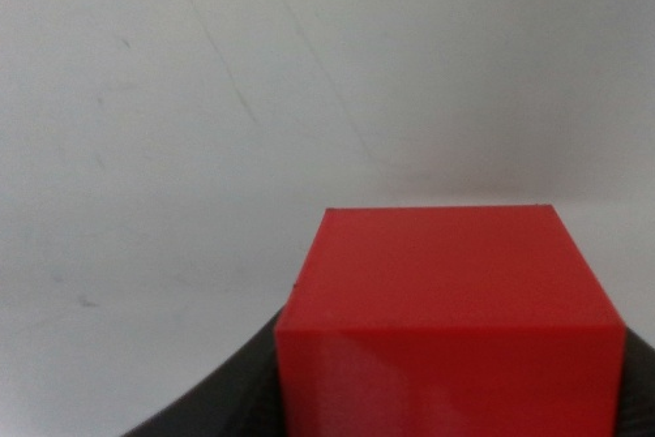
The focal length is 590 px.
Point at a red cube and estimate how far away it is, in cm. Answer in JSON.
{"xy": [446, 320], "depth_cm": 9.0}
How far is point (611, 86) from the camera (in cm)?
16.2
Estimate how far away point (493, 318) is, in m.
0.090
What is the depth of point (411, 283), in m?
0.100
